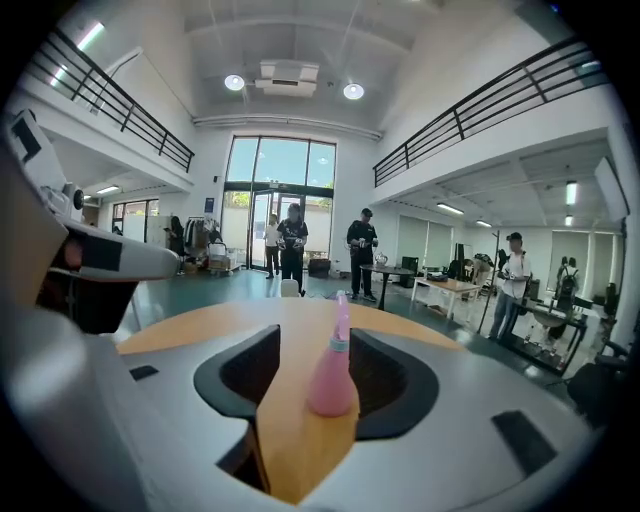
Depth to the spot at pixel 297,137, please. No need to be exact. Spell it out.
Three hundred sixty centimetres.

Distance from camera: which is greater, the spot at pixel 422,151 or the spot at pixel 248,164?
The spot at pixel 248,164.

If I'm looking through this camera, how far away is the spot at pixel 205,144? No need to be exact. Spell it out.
Three hundred two centimetres.

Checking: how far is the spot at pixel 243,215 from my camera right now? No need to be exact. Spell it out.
Three hundred sixty-six centimetres.

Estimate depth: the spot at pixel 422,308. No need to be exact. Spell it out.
Two hundred eighteen centimetres.

